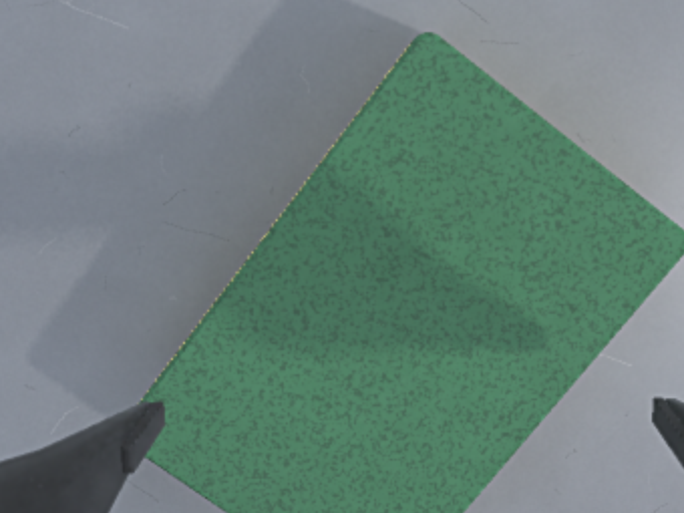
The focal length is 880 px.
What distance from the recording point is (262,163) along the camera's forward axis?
0.737 ft

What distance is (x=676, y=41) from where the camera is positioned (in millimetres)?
210

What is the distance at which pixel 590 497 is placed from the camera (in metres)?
0.240

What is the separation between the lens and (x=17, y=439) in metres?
0.247

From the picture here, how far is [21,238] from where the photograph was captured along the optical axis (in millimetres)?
234

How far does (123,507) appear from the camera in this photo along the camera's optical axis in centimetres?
25.0

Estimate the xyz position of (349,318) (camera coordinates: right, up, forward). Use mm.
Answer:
(2, -14, 194)

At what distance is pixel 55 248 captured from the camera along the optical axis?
0.766 feet

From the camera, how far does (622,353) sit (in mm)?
230

